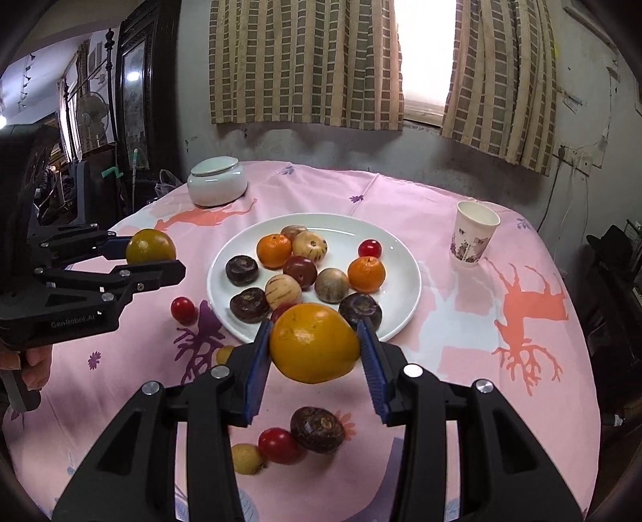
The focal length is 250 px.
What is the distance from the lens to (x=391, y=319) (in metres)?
0.248

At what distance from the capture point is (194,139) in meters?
1.236

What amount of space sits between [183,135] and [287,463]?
167.0 cm

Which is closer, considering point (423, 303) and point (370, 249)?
point (423, 303)

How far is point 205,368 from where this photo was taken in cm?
21.2

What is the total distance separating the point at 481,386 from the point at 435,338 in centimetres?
19.5

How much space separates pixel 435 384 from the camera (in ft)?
0.222

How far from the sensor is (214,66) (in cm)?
84.1

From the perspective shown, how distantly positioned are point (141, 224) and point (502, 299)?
2.177 ft

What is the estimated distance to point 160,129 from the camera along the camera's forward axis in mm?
1071

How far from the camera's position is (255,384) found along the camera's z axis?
0.263 feet

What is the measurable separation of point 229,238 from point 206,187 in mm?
156

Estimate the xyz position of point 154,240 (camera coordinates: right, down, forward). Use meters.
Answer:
(-0.113, -0.015, 0.144)

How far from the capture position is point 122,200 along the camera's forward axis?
1345 mm

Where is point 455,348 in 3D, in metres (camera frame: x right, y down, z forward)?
(0.148, 0.093, 0.225)

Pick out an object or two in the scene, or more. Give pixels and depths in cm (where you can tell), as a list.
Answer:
- yellow fruit (225,354)
- white lidded jar (217,181): 45.5 cm
- dark fruit (317,429): 15.1 cm
- red tomato (280,445): 14.4 cm
- paper cup (476,233): 28.8 cm

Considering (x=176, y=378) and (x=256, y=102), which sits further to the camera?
(x=256, y=102)
